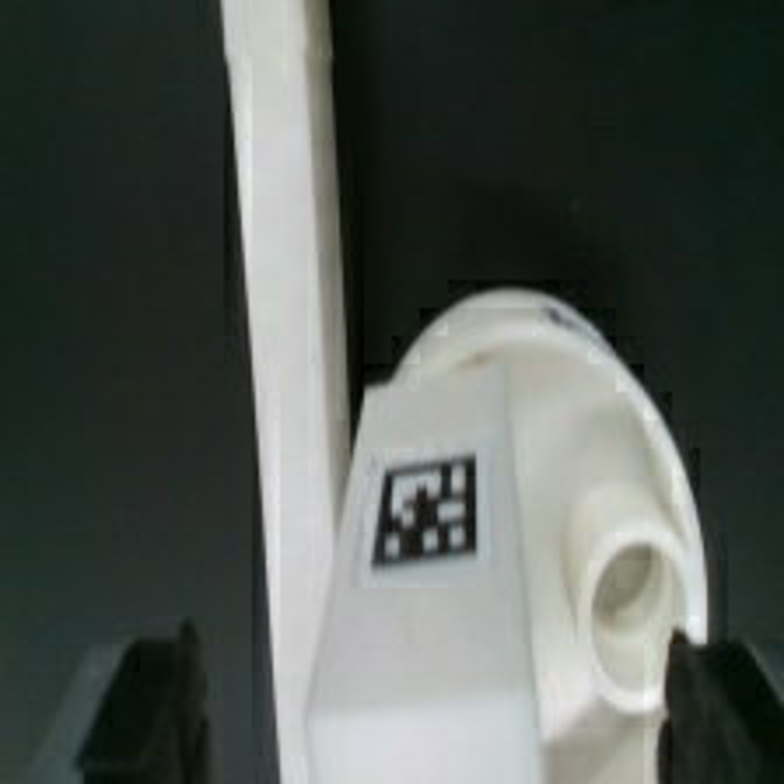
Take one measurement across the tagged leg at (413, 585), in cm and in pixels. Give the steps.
Real span ≈ 3.4 cm
Edges: (332, 594), (524, 573)
Span in pixels = √((524 - 332)² + (594 - 573)²) = 193 px
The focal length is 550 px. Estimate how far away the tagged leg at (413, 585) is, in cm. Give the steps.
Distance from the camera = focal length · real span / span in pixels = 550 · 3.4 / 193 = 9.7 cm
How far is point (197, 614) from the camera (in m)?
0.202
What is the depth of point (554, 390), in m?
0.164
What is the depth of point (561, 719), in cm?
17.7
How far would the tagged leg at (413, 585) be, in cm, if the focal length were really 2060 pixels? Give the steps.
Distance from the camera = focal length · real span / span in pixels = 2060 · 3.4 / 193 = 36.3 cm
